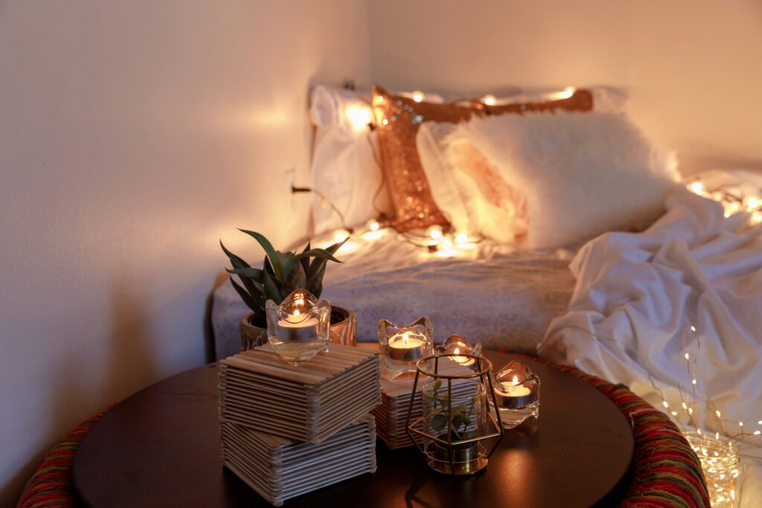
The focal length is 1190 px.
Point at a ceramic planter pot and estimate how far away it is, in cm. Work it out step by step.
Location: (336, 329)
Edges: (242, 335), (356, 325)
Size in pixels = sqrt((356 - 242)^2 + (335 - 325)^2) = 114 px
True size: about 15.2 cm
Depth = focal length * true size / size in pixels = 1190 * 15.2 / 114 = 158.7 cm
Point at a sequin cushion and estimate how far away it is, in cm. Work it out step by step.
Location: (407, 155)
Edges: (384, 170), (583, 90)
Size in pixels = sqrt((583 - 384)^2 + (170 - 90)^2) = 214 px
True size: about 47.5 cm
Depth = focal length * true size / size in pixels = 1190 * 47.5 / 214 = 264.1 cm
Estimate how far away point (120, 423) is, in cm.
150.1
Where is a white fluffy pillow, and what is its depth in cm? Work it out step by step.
Location: (575, 170)
Edges: (452, 134), (662, 200)
Size in pixels = sqrt((662 - 452)^2 + (200 - 134)^2) = 220 px
True size: about 43.5 cm
Depth = focal length * true size / size in pixels = 1190 * 43.5 / 220 = 235.3 cm
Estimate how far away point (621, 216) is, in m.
2.320
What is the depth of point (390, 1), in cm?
304.9
